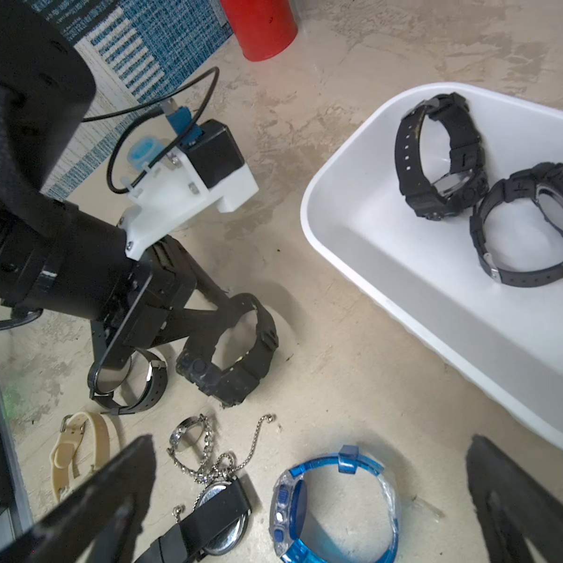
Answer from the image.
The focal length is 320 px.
(1) Teleop check — nudging the hand 10 inches forward, would it still be short of the tan watch at (84,421)?
Solution: No
(2) For the fingers to point straight at the blue watch at (290,491), how much horizontal and vertical travel is needed?
Solution: 0.5 inches left and 4.2 inches down to line up with the blue watch at (290,491).
(3) Along the approach vector, what's the offset from the TCP to the blue watch at (290,491)?
Solution: About 2.2 inches along the axis.
(4) How far is the tan watch at (84,421) displaced sideways from the gripper fingers?
Solution: Just about 8.5 inches left.
